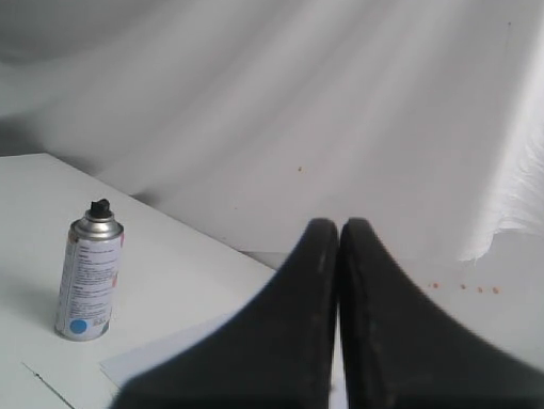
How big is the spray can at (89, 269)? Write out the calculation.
True size ~ 16.9 cm
Edge pixels: (78, 340), (102, 199)
Size in pixels = sqrt((102 - 78)**2 + (340 - 199)**2) = 143 px
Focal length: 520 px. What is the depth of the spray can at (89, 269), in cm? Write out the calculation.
Depth = focal length * true size / size in pixels = 520 * 16.9 / 143 = 61.5 cm
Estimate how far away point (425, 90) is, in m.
0.711
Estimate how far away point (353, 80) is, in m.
0.769
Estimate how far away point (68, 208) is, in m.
0.938
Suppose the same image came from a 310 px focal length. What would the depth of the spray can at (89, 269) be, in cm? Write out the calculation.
Depth = focal length * true size / size in pixels = 310 * 16.9 / 143 = 36.6 cm
